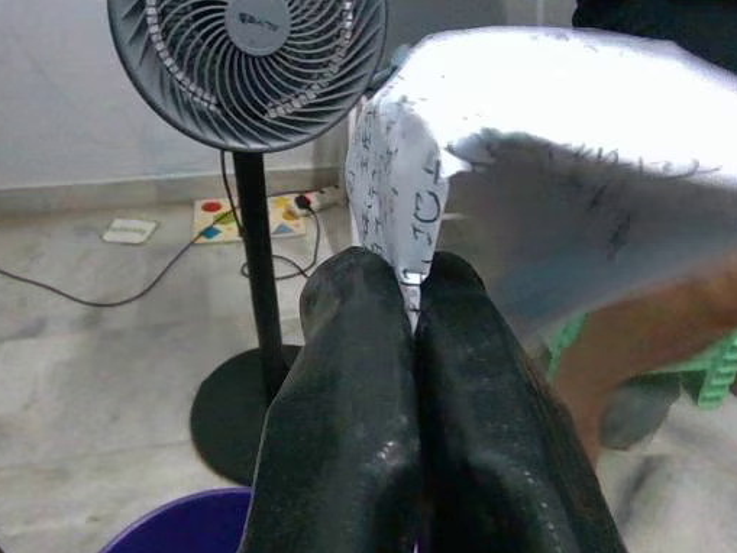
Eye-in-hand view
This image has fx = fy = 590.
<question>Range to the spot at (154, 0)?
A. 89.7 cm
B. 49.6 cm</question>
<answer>B. 49.6 cm</answer>
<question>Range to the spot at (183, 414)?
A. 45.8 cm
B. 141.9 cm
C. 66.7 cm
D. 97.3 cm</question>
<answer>D. 97.3 cm</answer>
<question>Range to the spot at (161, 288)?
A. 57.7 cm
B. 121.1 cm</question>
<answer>B. 121.1 cm</answer>
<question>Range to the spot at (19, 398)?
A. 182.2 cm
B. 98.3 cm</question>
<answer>B. 98.3 cm</answer>
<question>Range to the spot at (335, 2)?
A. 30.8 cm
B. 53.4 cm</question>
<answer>B. 53.4 cm</answer>
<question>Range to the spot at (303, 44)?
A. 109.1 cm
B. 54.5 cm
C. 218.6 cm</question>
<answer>B. 54.5 cm</answer>
